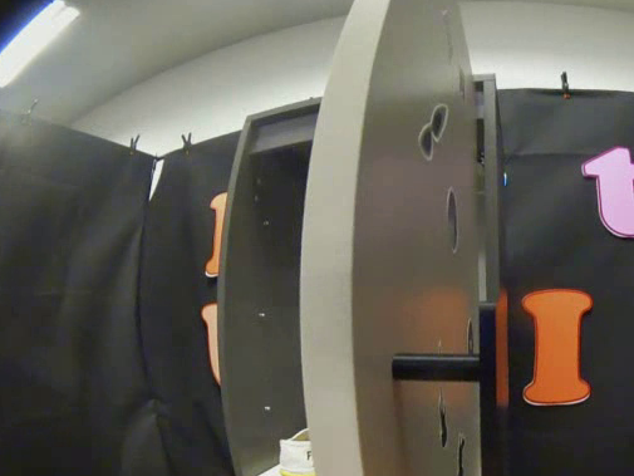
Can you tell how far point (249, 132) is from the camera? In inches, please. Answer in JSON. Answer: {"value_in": 25.8}
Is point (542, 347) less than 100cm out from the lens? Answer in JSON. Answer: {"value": true}
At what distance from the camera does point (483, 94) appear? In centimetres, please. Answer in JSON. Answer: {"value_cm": 46.0}
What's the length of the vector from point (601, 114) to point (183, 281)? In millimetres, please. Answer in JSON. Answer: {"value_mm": 1281}
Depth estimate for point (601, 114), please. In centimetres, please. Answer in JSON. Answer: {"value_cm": 85.7}
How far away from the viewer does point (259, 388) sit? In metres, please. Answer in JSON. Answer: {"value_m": 0.590}
